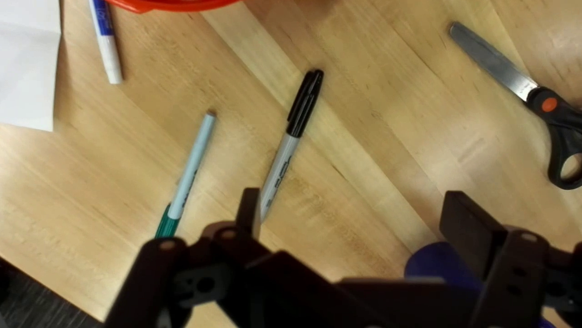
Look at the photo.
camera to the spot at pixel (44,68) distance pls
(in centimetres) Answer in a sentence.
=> The depth of the spot at pixel (44,68) is 22.5 centimetres.
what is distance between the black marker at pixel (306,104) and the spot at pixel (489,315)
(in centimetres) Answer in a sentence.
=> A straight line from the black marker at pixel (306,104) to the spot at pixel (489,315) would be 18.7 centimetres long.
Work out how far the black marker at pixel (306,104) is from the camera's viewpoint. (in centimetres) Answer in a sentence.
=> Looking through the camera, the black marker at pixel (306,104) is about 24.0 centimetres away.
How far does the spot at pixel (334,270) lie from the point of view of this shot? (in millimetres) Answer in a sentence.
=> The range from the camera to the spot at pixel (334,270) is 308 millimetres.
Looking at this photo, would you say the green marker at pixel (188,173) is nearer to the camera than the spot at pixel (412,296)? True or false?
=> False.
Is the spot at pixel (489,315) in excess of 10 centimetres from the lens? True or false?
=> False.
